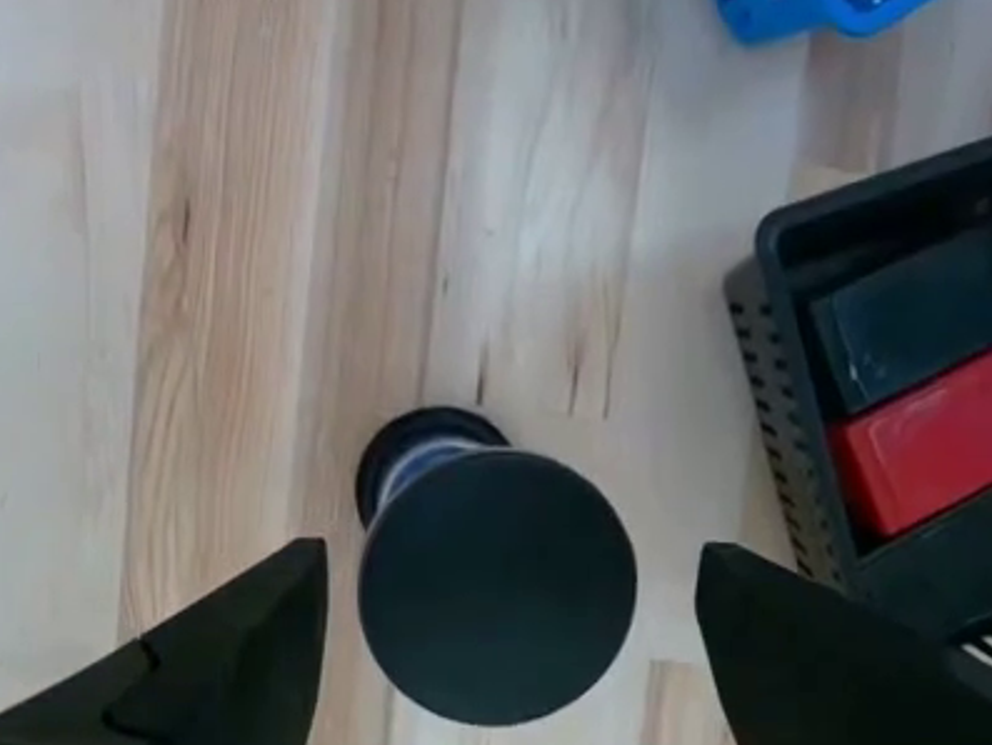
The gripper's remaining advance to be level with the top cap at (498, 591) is 0.02 metres.
